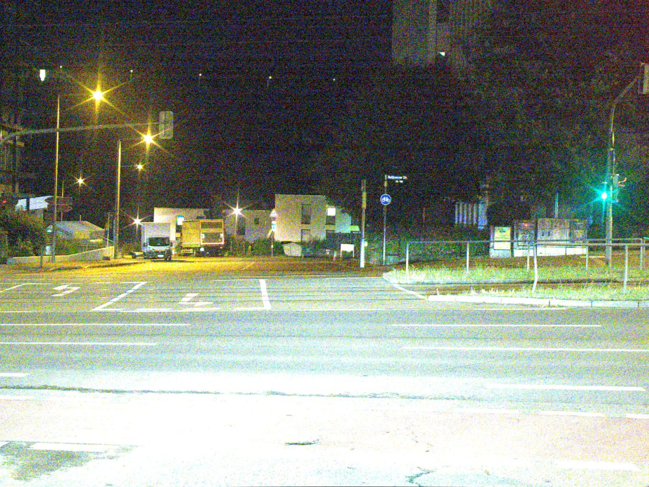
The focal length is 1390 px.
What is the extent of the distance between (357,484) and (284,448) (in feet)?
4.58

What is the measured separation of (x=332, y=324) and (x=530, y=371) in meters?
5.95

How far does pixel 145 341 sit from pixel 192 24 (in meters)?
11.4

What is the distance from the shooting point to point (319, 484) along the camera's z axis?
8.48 meters

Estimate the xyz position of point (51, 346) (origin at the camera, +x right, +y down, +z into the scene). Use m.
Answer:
(-3.30, 1.24, 16.85)

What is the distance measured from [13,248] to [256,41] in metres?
29.9

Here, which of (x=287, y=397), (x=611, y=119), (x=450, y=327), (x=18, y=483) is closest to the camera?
(x=18, y=483)

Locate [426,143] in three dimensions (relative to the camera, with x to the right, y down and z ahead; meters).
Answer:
(4.24, -4.16, 57.80)

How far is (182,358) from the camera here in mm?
15713

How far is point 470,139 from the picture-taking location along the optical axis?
5874cm

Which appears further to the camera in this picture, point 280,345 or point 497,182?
point 497,182

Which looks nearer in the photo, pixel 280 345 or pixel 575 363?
pixel 575 363

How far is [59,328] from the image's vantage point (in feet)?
65.5

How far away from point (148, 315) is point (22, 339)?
476 centimetres

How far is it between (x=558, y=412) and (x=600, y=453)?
2.19 meters

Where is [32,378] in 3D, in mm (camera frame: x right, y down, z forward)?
(-2843, 1310, 13580)

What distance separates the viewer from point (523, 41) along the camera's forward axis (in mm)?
53767

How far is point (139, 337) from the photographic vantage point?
61.2ft

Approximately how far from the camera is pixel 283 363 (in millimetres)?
15400

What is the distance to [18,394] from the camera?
490 inches

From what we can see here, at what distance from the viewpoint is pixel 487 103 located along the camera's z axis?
186 ft

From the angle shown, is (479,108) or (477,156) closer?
(477,156)

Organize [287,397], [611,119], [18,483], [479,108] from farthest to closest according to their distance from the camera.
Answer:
[479,108]
[611,119]
[287,397]
[18,483]
